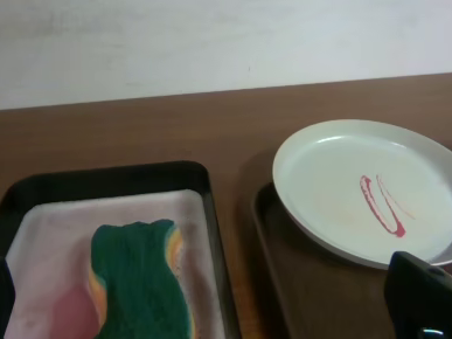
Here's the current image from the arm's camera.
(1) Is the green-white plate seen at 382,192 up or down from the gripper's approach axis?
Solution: down
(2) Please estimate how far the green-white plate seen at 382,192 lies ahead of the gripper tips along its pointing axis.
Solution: 23.1 cm
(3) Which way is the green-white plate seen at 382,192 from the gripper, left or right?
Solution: right
